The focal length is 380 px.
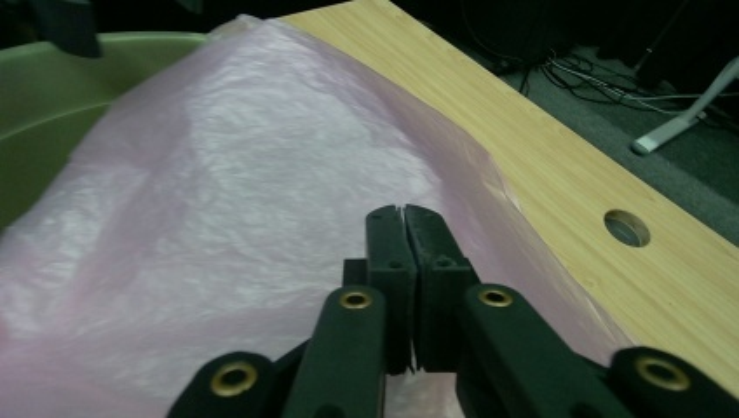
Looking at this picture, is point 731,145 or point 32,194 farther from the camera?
point 731,145

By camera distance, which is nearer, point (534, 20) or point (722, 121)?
point (534, 20)

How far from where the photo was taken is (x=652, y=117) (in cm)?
168.1

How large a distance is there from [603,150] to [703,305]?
135.2 centimetres

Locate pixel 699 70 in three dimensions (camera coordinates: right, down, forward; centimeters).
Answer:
(149.5, -62.5, 170.1)

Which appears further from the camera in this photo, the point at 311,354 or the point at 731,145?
the point at 731,145

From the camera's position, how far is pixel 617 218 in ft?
1.354

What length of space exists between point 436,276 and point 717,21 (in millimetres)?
2224

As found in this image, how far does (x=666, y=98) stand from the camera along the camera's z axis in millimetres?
1741

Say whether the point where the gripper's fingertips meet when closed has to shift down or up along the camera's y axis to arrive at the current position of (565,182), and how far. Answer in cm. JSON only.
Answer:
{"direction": "up", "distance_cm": 3.8}

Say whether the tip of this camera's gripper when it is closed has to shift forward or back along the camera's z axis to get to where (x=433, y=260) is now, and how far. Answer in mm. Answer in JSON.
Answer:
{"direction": "back", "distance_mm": 33}

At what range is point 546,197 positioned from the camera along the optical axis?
419mm

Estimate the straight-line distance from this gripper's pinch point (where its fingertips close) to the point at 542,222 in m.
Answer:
0.332

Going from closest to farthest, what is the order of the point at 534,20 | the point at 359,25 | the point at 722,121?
1. the point at 359,25
2. the point at 534,20
3. the point at 722,121

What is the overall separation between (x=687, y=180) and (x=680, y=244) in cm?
140.5

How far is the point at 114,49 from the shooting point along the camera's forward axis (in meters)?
0.184

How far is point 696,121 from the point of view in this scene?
165.1cm

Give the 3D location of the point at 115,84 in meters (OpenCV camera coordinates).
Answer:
(-0.130, -0.064, 0.193)

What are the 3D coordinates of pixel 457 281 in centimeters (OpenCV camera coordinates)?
(1.8, 1.4, 7.6)

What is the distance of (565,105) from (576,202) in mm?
1469

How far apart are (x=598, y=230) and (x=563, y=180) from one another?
0.071 m

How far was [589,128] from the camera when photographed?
158.4cm

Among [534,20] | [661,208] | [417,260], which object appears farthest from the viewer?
[534,20]

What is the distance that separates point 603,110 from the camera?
1.672 m

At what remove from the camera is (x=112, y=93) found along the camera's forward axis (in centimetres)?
19.5

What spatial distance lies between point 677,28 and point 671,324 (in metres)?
1.930

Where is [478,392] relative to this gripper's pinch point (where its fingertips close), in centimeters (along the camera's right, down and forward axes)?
(1.0, 2.6, -4.6)
